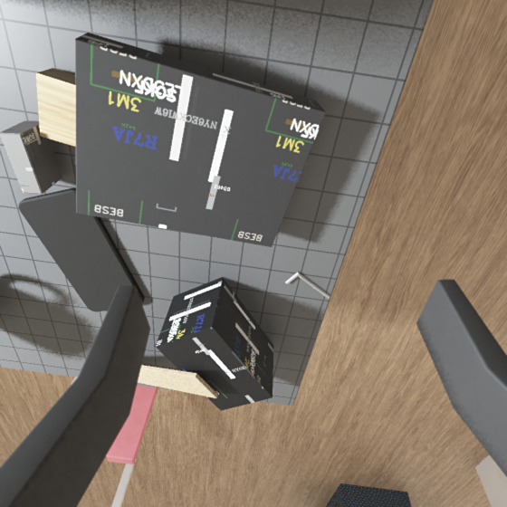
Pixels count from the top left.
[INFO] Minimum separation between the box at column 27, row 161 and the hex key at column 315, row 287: 9.4 inches
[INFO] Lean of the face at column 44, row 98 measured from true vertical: 90 deg
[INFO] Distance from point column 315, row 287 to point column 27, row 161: 11.3 inches
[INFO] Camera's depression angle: 54 deg
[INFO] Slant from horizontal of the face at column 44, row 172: 90 deg
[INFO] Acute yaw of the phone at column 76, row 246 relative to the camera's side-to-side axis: 76 deg
